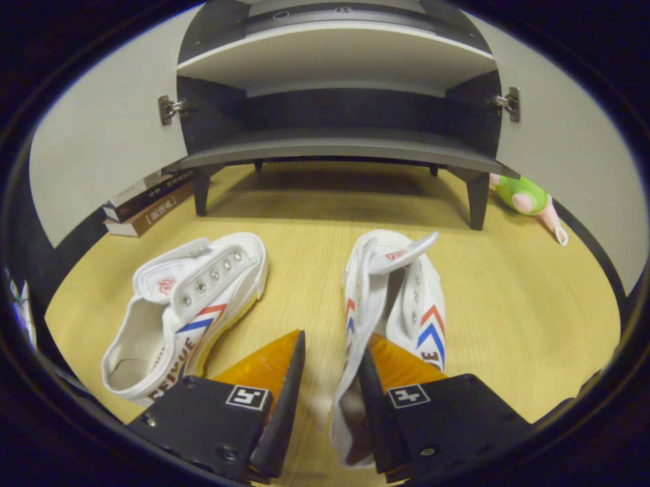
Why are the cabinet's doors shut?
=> They aren't shut; both of the cabinet's doors are wide open.
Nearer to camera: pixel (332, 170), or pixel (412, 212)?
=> pixel (412, 212)
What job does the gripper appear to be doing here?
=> It seems to be picking up a pair of white sneakers, perhaps to put them away.
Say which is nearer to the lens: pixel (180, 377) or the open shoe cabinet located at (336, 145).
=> pixel (180, 377)
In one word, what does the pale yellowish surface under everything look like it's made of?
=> Wood
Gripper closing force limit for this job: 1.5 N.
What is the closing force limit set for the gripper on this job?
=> The gripper's closing force limit is 1.5 N.
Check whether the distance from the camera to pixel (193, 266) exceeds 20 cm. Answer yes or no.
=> no
